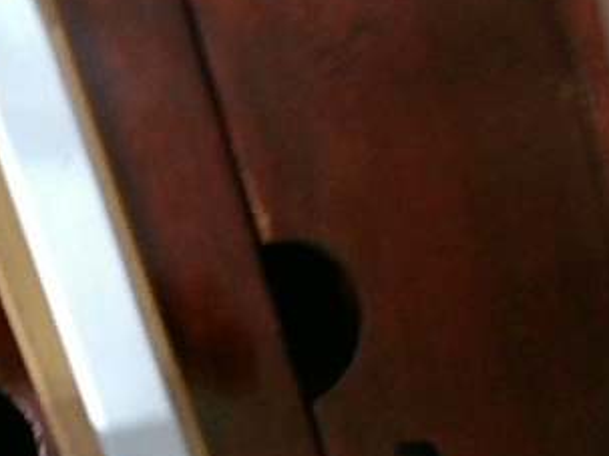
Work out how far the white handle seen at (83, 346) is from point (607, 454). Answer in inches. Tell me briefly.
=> Close to 6.5 in.
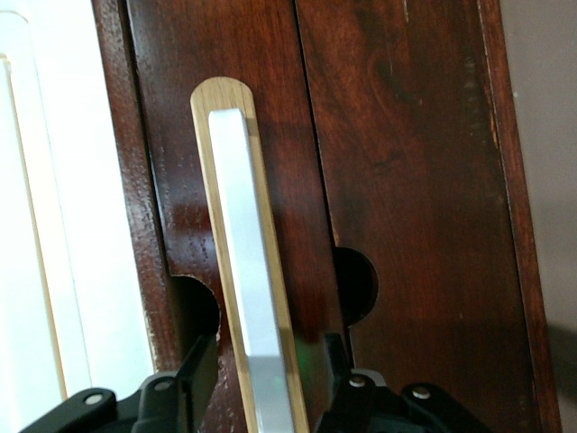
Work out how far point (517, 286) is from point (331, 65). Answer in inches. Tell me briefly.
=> Close to 6.0 in.
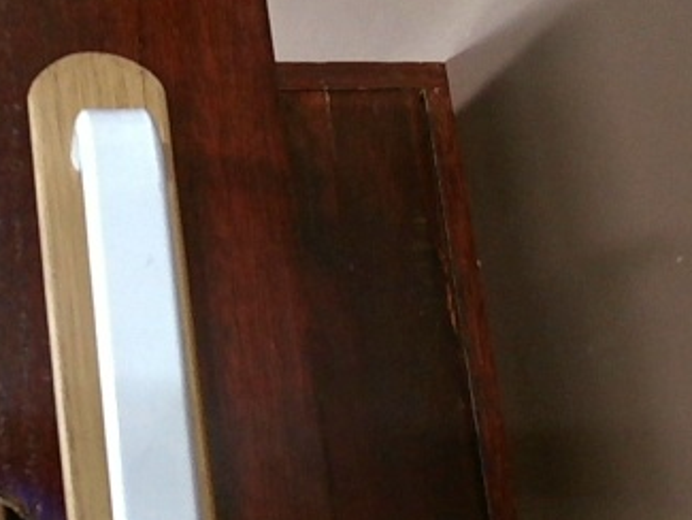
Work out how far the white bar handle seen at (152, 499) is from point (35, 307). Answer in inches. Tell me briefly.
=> Close to 2.1 in.
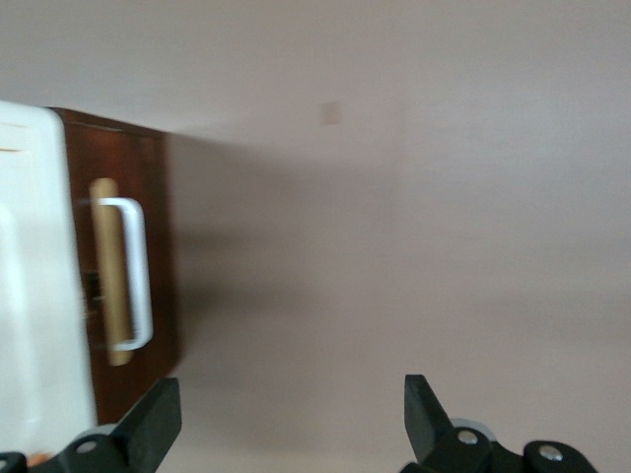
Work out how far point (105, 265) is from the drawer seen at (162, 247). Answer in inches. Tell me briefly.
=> Close to 5.0 in.
